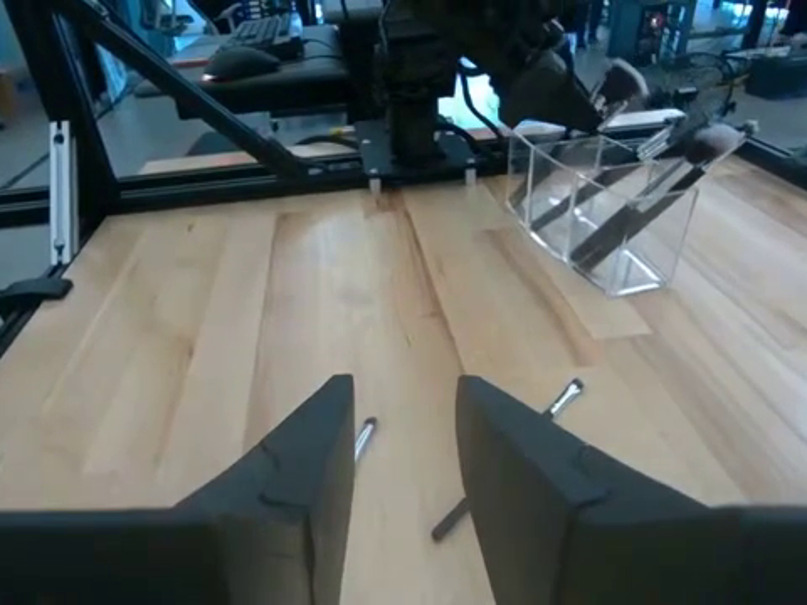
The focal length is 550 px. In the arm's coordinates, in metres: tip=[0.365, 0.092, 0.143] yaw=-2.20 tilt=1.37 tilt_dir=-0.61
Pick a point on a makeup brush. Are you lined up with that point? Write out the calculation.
Makeup brush: pixel (717, 142)
Spot straight below the gripper: below the picture
Offset right in the picture ≈ 0.216 m
Offset up in the picture ≈ 0.270 m
Picture right, in the arm's axes = (cos(yaw), sin(yaw)) = (cos(-2.20), sin(-2.20)) = (-0.589, -0.808)
Picture up, in the arm's axes = (-sin(yaw), cos(yaw)) = (0.808, -0.589)
Move = offset right × picture right + offset up × picture up = 0.216 × (-0.589, -0.808) + 0.270 × (0.808, -0.589) = (0.091, -0.334) m
New position = tip + move = (0.365, 0.092) + (0.091, -0.334) = (0.456, -0.242) m
Length of the move = √(0.091² + (-0.334)²) = 0.346 m
Lined up (within 0.02 m)? 0.346 ≥ 0.02, so no
